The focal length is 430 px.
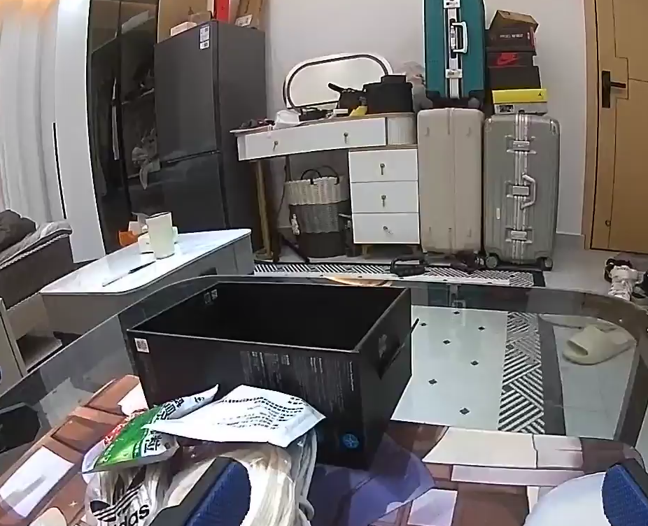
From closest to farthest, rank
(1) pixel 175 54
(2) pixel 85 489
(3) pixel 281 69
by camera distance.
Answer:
(2) pixel 85 489 < (1) pixel 175 54 < (3) pixel 281 69

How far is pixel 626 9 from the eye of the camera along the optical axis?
161.3 cm

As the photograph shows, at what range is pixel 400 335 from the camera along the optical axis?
0.919ft

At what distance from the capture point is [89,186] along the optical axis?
2866 mm

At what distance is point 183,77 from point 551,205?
6.836ft

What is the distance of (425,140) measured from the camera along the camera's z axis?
73.73 inches

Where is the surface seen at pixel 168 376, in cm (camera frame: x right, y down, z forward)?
(-10.7, 7.0, 26.8)

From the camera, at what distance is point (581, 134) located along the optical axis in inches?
76.64

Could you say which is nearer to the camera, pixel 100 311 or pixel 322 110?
pixel 100 311

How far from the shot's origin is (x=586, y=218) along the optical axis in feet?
6.776

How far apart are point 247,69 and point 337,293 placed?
8.045ft

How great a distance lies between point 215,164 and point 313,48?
90.7 cm

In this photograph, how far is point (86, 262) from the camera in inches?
121.39

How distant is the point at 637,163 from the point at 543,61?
2.492 ft

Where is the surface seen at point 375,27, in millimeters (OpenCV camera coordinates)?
(210, -1380, 2224)

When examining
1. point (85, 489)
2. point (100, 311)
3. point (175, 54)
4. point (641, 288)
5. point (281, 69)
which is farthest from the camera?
point (281, 69)

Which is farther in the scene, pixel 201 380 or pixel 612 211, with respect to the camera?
pixel 612 211

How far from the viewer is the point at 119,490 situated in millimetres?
182

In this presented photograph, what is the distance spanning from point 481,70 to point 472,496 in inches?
76.80

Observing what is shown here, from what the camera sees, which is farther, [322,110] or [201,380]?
[322,110]

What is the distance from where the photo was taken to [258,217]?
2535 mm

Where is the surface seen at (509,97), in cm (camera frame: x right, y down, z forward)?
(79.1, -79.7, 174.7)

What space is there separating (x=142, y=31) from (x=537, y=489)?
3.142 metres
